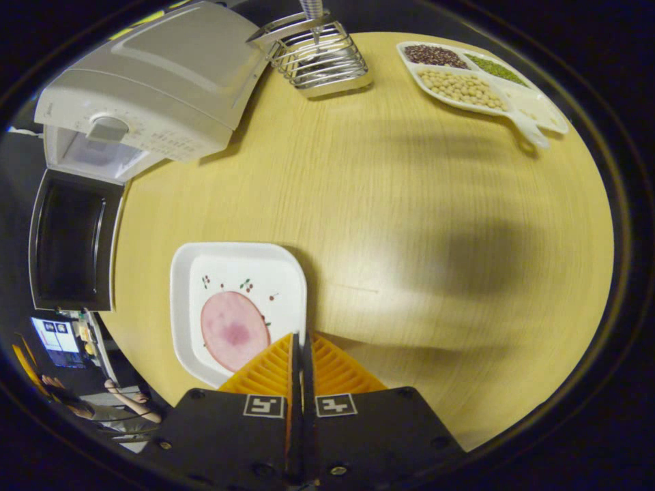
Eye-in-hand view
> What depth does the camera see the point at (453, 181) at in centimetres? A rough figure will do. Tell me briefly.
12 cm from the camera.
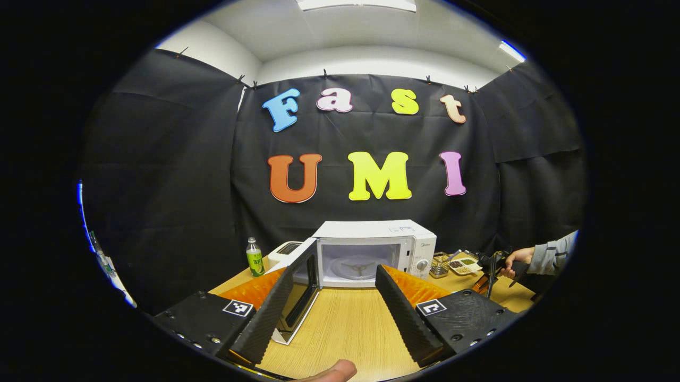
> What depth does the camera see the point at (254, 256) at in centimetres? A rough figure will do. Tell me briefly.
54 cm from the camera.
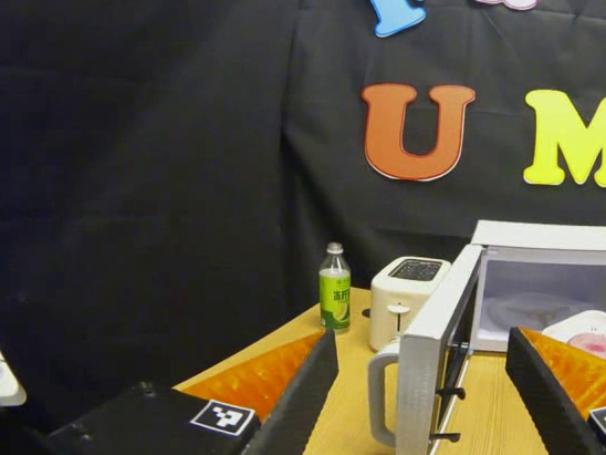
> What depth does the camera see the point at (364, 83) at in centimetres? A rough figure will do. Tell me briefly.
91 cm from the camera.
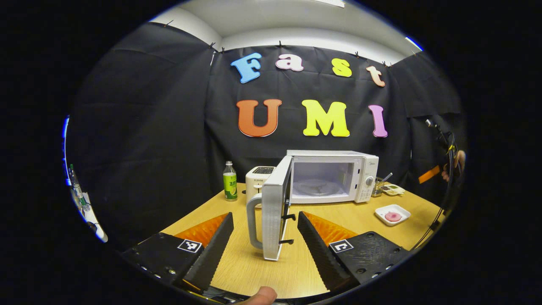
> What depth does the camera see the point at (269, 223) at in centimetres? A rough figure will do. Tell me briefly.
16 cm from the camera.
